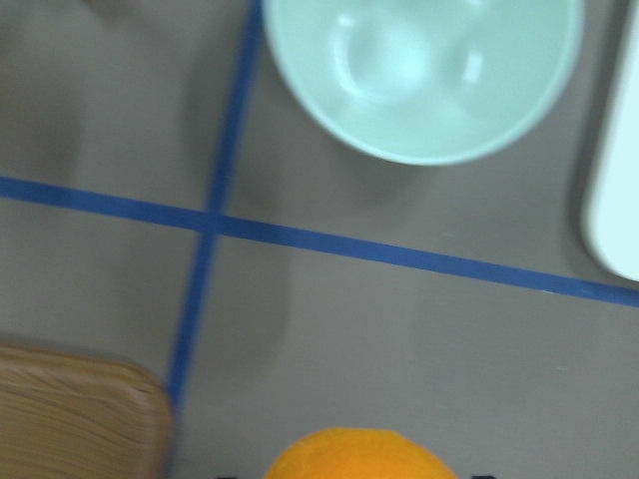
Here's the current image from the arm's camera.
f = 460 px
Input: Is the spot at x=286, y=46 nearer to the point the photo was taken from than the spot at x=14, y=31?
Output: Yes.
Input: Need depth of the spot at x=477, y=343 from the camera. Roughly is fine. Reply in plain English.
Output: 251 mm from the camera.
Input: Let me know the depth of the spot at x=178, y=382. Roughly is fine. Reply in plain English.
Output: Its depth is about 229 mm.
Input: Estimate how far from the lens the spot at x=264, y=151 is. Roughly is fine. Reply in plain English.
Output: I'd estimate 234 mm.
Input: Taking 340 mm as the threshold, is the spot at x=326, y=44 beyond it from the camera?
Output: No.
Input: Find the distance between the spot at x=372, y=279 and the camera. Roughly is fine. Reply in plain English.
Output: Estimated at 242 mm.
